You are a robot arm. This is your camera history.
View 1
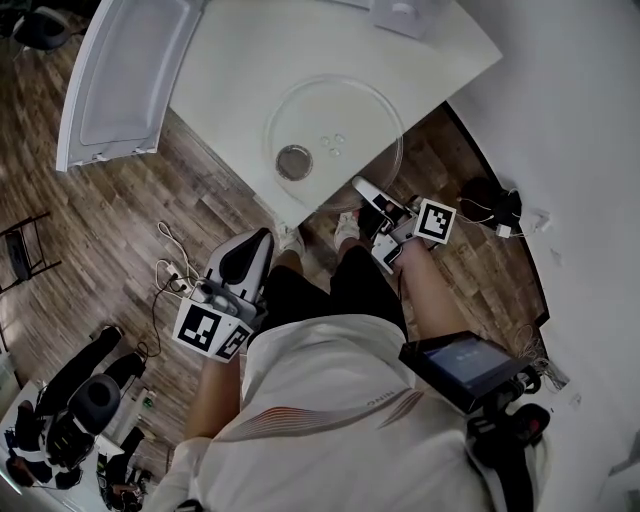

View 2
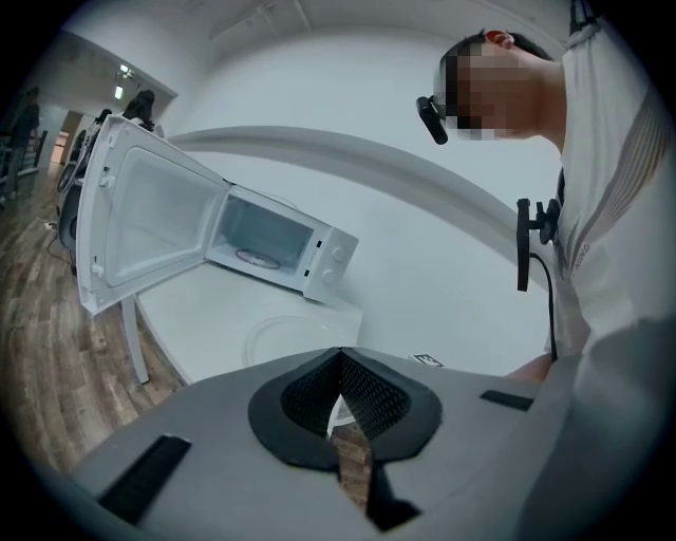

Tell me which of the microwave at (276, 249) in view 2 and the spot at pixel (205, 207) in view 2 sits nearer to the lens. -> the spot at pixel (205, 207) in view 2
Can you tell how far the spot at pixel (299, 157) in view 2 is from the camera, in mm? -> 869 mm
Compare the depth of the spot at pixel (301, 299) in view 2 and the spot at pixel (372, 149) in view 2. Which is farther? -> the spot at pixel (372, 149) in view 2
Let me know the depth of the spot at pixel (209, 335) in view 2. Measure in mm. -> 210 mm
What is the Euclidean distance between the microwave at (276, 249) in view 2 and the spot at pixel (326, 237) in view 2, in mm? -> 287 mm
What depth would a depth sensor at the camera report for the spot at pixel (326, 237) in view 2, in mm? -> 497 mm
